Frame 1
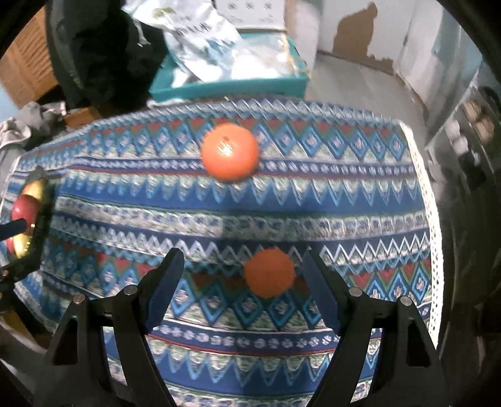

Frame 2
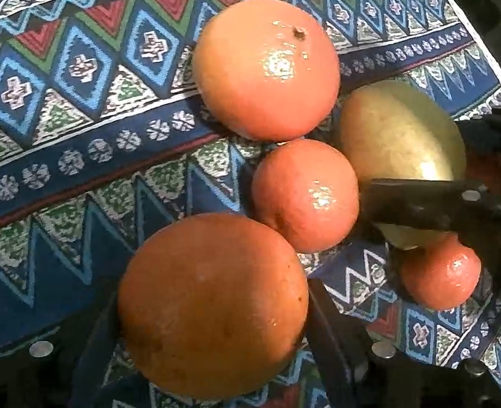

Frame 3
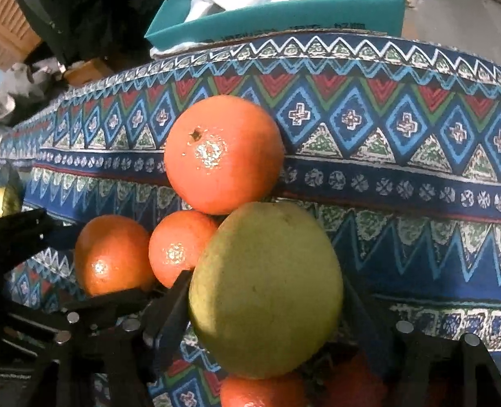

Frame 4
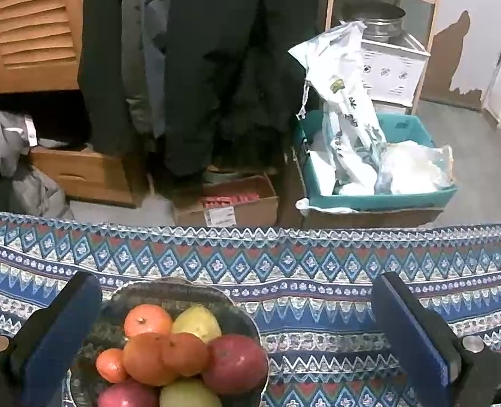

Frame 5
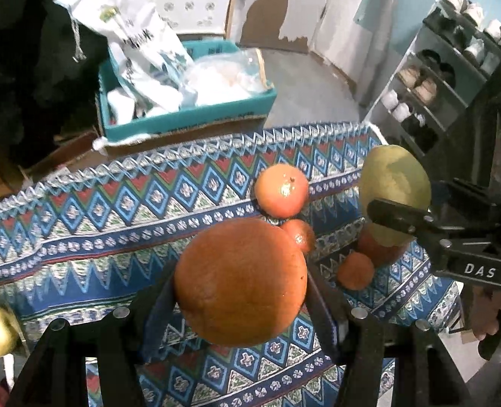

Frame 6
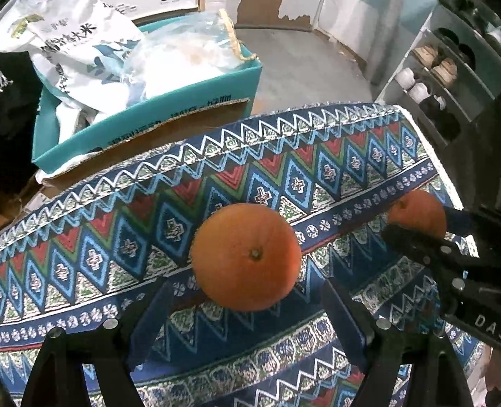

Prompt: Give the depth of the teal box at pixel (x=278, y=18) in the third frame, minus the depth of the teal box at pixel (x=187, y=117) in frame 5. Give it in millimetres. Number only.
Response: -145

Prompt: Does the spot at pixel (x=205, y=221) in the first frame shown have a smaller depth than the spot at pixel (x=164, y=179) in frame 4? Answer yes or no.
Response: Yes

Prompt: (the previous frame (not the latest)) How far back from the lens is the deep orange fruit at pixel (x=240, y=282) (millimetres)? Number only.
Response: 85

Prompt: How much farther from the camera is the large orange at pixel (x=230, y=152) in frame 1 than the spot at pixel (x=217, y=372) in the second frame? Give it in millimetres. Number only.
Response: 109

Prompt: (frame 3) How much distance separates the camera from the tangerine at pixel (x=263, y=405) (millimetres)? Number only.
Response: 88

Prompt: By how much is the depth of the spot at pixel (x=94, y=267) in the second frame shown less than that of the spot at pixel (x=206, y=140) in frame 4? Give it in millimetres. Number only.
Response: 514

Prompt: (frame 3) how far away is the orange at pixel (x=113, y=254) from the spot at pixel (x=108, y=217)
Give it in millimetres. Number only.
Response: 31

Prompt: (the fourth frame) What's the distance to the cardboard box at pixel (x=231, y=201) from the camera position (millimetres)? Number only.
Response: 892

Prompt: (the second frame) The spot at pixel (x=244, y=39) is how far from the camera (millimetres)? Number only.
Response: 117

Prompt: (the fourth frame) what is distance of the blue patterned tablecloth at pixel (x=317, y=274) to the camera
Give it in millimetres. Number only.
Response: 465

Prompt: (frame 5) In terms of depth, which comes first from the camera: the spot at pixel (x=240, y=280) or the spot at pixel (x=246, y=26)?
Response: spot at pixel (x=240, y=280)

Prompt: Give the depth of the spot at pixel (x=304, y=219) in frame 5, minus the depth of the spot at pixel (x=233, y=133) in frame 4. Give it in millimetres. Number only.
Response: -413

